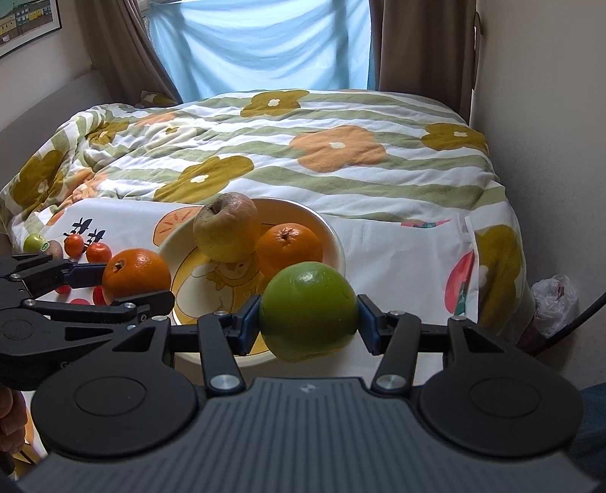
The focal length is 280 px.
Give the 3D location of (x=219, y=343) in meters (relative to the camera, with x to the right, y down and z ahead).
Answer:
(-0.026, 0.032, 0.078)

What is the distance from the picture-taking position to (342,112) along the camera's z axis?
0.956 metres

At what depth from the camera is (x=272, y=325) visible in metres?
0.117

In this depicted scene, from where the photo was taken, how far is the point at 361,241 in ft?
1.020

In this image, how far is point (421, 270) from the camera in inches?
10.70

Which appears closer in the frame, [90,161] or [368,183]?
[368,183]

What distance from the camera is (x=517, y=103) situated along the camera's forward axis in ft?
2.255

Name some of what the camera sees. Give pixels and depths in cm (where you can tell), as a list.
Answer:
- small green fruit (34, 242)
- green citrus fruit (308, 310): 11.3 cm

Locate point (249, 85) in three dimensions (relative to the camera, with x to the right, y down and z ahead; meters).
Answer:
(-0.333, -0.864, 1.434)

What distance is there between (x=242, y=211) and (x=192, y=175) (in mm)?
609

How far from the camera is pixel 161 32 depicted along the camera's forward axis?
1202 mm

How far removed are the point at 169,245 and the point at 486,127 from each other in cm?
124.0

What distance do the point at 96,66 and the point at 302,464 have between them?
2.116 meters

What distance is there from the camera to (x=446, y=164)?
685 millimetres

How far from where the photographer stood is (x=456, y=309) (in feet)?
0.678

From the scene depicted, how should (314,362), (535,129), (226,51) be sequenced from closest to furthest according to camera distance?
1. (314,362)
2. (535,129)
3. (226,51)

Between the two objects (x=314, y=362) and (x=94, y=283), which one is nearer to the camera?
(x=94, y=283)

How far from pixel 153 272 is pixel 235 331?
0.353 feet
